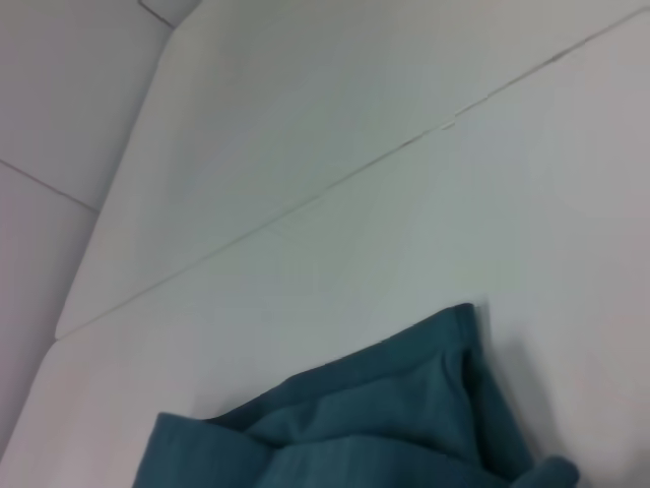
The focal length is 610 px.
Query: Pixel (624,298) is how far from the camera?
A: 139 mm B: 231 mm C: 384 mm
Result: B
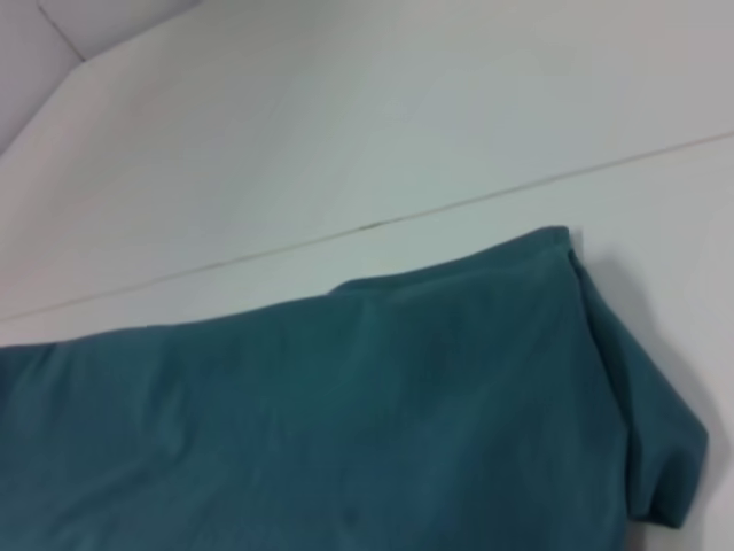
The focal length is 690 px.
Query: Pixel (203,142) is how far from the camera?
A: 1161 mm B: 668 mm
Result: B
